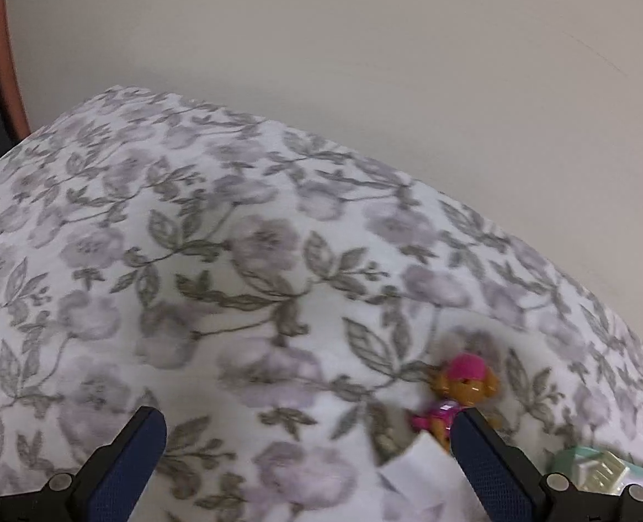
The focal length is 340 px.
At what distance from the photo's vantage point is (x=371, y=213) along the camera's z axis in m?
0.342

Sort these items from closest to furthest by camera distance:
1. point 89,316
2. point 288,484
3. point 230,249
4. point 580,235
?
point 288,484 → point 89,316 → point 230,249 → point 580,235

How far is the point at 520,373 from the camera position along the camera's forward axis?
251 mm

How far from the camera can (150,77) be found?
0.498m

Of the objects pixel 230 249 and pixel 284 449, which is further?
pixel 230 249

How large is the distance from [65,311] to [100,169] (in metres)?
0.203

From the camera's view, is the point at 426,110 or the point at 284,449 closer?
the point at 284,449

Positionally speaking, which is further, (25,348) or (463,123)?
(463,123)

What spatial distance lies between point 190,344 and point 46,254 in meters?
0.195

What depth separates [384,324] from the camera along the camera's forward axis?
0.863 feet

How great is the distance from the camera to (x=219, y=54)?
0.421 metres

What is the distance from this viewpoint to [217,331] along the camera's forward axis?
238 millimetres

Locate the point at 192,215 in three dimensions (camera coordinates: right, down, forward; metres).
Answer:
(-0.122, -0.047, 0.309)

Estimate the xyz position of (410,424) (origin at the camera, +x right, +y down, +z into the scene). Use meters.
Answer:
(0.064, 0.113, 0.213)

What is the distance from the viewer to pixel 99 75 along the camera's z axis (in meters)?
0.552

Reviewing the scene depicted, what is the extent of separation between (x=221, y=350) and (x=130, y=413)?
0.081m

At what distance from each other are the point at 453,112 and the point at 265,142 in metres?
0.226

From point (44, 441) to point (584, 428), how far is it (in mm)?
463

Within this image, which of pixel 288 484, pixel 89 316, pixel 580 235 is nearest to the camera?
pixel 288 484

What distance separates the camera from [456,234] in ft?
1.133

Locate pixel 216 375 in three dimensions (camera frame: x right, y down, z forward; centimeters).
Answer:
(-7.3, 7.8, 21.6)

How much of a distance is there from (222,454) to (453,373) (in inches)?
6.57

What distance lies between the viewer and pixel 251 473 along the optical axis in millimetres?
178
